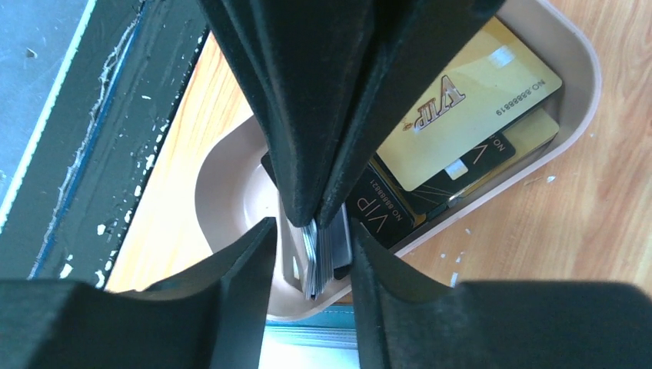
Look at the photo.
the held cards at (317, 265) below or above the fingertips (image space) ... below
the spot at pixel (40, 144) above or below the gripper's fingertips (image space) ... above
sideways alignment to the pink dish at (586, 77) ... 11 cm to the right
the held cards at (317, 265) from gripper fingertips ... 3 cm
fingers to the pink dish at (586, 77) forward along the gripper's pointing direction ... 4 cm
